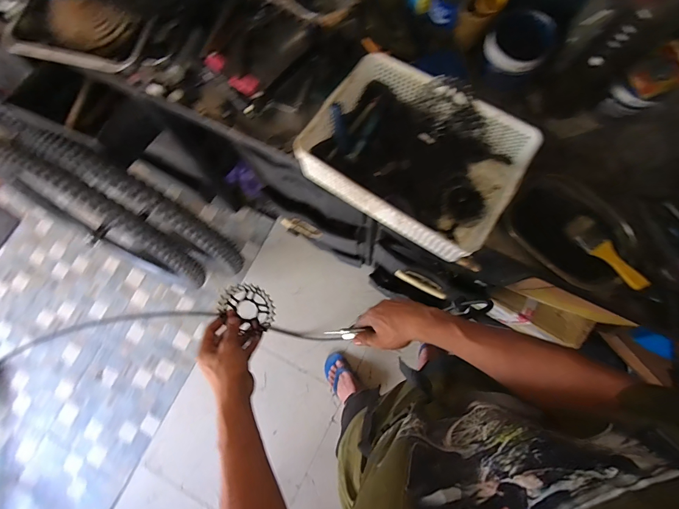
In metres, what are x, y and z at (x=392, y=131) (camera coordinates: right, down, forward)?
(0.099, -0.230, 0.647)

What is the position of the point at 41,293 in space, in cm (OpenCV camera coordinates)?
(-130.5, 17.0, 151.1)

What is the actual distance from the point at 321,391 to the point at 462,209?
102.9 cm

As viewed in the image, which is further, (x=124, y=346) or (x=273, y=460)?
(x=124, y=346)

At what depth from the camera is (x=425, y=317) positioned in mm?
508

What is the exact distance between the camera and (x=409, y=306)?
1.736ft

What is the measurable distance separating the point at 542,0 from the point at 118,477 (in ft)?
6.204

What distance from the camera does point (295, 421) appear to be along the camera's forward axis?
4.452ft

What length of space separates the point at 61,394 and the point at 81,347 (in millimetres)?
196

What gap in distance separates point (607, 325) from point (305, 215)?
0.849 meters

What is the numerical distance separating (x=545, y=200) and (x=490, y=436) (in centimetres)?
50.6

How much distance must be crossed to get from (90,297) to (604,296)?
177.2 centimetres

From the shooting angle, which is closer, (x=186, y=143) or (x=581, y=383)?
(x=581, y=383)

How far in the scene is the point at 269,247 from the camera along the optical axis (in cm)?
149.1

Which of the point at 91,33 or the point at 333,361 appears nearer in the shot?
the point at 91,33

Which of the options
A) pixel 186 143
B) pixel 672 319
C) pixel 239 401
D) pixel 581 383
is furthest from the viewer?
pixel 186 143

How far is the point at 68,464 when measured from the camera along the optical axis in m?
1.334

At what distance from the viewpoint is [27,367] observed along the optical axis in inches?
56.36

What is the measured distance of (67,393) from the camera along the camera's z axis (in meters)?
1.424

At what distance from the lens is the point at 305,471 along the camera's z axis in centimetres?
129.7

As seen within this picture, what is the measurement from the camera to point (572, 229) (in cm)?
58.0

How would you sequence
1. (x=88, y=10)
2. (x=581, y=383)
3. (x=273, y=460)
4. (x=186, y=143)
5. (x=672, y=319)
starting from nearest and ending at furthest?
(x=581, y=383), (x=672, y=319), (x=88, y=10), (x=186, y=143), (x=273, y=460)

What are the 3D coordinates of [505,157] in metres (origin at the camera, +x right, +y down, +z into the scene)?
(0.297, -0.173, 0.616)
